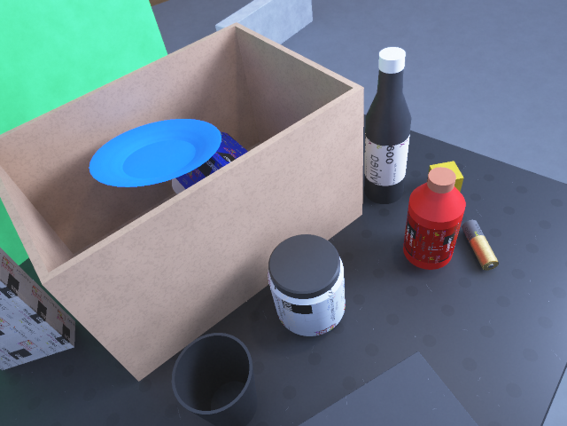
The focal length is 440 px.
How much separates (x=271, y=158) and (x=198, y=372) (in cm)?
24.2

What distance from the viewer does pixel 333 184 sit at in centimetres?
56.8

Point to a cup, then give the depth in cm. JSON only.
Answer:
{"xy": [216, 380], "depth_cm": 50.3}

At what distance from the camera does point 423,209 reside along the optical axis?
517mm

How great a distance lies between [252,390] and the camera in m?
0.438

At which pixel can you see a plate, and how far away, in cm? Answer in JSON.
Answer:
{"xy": [155, 153], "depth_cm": 57.1}

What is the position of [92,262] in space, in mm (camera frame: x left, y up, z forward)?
(170, -44, 391)

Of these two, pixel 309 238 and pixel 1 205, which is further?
pixel 1 205

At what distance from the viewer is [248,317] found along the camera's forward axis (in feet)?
1.879

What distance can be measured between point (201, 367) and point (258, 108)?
16.88 inches

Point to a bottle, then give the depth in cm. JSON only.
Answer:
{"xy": [387, 131], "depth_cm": 56.7}

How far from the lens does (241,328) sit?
1.847 ft

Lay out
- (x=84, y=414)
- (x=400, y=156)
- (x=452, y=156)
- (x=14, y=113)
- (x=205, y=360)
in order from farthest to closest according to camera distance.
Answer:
1. (x=14, y=113)
2. (x=452, y=156)
3. (x=400, y=156)
4. (x=84, y=414)
5. (x=205, y=360)

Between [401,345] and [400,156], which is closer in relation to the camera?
[401,345]

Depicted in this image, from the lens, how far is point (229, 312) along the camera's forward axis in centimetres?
57.9

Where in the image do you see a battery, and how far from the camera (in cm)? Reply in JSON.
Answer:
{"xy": [479, 245], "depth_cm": 57.7}

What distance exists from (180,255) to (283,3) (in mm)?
2613

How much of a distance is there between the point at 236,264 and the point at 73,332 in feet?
0.821

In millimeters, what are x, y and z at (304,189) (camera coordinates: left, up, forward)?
(-25, 29, 534)

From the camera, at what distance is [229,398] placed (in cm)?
50.3

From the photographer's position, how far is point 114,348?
473 mm
